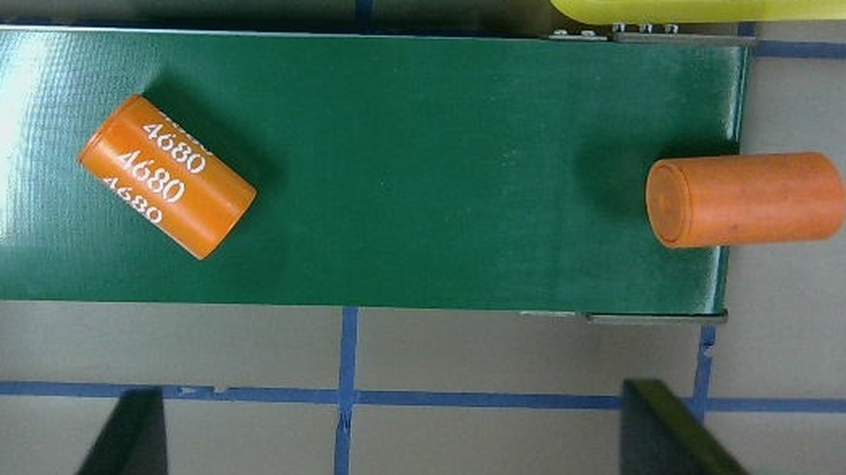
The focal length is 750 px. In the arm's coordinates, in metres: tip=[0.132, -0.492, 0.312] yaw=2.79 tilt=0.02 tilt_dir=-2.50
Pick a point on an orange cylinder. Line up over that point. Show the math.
Orange cylinder: at (141, 154)
Going straight down, the gripper lands at: (351, 194)
Offset right in the image ~ -0.107 m
Offset up in the image ~ 0.027 m
Image right, in the arm's axes = (cos(yaw), sin(yaw)) = (cos(2.79), sin(2.79)) = (-0.939, 0.344)
Image up, in the arm's axes = (-sin(yaw), cos(yaw)) = (-0.344, -0.939)
Move = offset right * image right + offset up * image up = -0.107 * (-0.939, 0.344) + 0.027 * (-0.344, -0.939) = (0.091, -0.062) m
Target = tip + move = (0.132, -0.492) + (0.091, -0.062) = (0.223, -0.554) m
Length of the move = sqrt(0.091**2 + (-0.062)**2) = 0.110 m
Lined up to begin with (within 0.02 m)? 0.110 >= 0.02, so no
